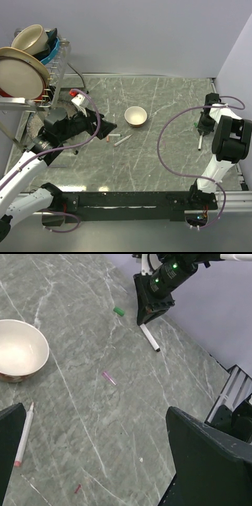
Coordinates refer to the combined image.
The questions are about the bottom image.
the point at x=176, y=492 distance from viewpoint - 476 millimeters.
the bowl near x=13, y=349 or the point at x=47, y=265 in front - The bowl near x=13, y=349.
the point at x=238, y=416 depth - 506 millimeters.
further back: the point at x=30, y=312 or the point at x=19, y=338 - The point at x=30, y=312.
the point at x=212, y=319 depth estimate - 756 millimeters.
